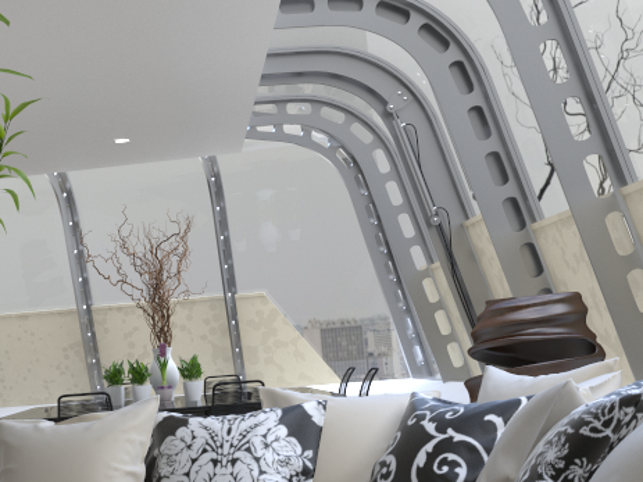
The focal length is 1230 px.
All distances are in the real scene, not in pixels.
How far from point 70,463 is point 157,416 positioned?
377 millimetres

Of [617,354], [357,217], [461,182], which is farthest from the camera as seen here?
[357,217]

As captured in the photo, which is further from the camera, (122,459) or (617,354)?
(617,354)

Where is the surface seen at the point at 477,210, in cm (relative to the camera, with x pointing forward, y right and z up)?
(884, 109, 21)

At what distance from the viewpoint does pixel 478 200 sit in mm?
7574

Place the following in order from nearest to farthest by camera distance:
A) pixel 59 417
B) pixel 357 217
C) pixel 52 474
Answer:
pixel 52 474, pixel 59 417, pixel 357 217

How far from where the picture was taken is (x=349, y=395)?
1210cm

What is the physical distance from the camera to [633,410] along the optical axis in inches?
99.7

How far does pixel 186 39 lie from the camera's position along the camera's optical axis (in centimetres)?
711

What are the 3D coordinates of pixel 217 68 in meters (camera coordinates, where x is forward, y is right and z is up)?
(7.88, -0.66, 1.09)

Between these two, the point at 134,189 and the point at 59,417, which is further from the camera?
the point at 134,189

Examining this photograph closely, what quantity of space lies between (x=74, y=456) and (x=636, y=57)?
3201mm

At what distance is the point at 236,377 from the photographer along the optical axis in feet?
41.0

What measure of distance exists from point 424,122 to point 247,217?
147 inches

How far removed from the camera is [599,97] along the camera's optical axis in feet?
19.8

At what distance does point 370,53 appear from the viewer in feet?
29.4

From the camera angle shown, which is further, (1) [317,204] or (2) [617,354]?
(1) [317,204]

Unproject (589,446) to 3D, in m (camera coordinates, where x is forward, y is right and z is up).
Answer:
(2.60, 0.56, -0.43)

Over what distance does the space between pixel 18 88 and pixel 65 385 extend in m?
5.70

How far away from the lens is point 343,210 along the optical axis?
40.4 feet

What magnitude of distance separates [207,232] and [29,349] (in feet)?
7.66

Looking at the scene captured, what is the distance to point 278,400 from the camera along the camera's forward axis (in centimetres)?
394

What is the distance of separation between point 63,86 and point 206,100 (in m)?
1.18
